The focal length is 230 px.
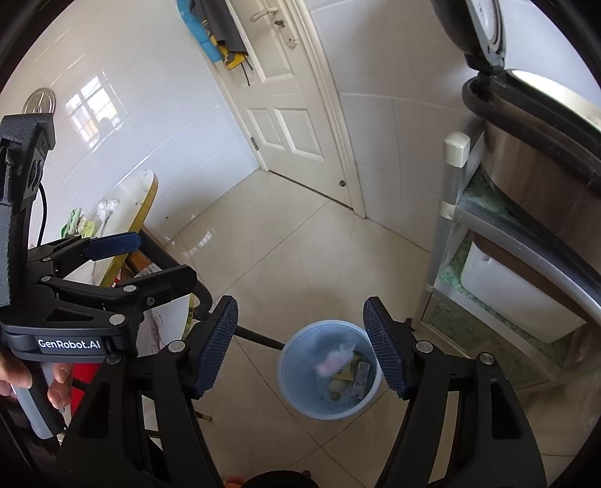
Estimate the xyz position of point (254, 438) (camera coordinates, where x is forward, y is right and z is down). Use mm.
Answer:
(584, -149, 681)

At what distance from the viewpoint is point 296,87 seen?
76.2 centimetres

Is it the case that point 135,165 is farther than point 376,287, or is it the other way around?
point 135,165

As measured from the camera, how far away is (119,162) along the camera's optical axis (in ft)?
3.43

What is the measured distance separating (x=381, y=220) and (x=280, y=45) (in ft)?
2.77

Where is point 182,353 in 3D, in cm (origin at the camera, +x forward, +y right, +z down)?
(7.1, -4.2, 4.1)

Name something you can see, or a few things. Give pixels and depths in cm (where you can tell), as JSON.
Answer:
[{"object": "green wrapper", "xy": [73, 222]}, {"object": "marble table", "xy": [146, 188], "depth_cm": 32.2}, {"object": "light blue bin", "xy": [285, 351], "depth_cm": 52.3}]

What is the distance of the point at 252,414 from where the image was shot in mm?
649

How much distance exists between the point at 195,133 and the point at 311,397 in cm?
154.4

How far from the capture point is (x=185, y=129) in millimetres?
1234

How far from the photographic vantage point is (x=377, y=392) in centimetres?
59.3

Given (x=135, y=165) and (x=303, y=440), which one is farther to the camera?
(x=135, y=165)

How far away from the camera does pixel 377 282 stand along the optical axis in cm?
84.3

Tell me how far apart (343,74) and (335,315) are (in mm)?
821

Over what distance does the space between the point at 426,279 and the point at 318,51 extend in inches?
27.72

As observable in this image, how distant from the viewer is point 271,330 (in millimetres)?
854

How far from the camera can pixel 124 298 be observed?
0.334ft

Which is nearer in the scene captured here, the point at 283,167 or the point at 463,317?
the point at 463,317
